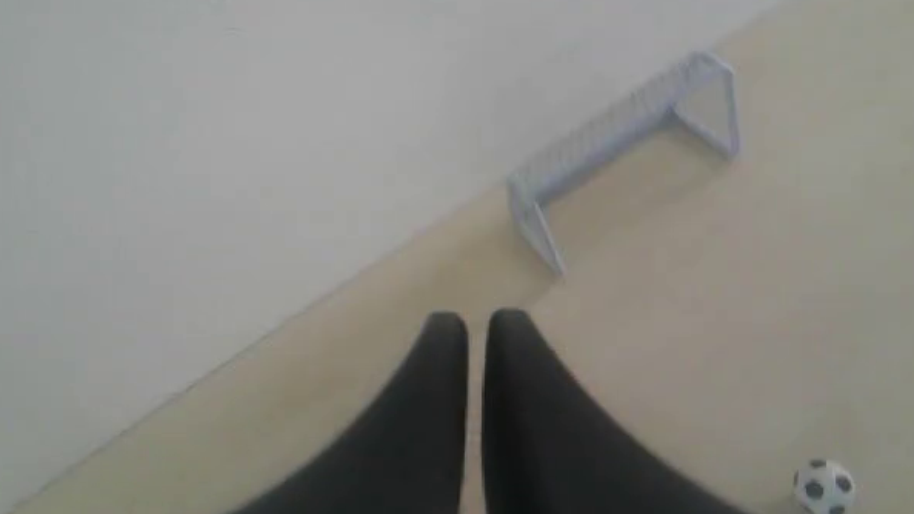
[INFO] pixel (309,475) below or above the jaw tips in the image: below
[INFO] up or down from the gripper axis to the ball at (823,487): down
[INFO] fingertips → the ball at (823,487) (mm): 429
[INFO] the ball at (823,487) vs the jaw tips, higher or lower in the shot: lower
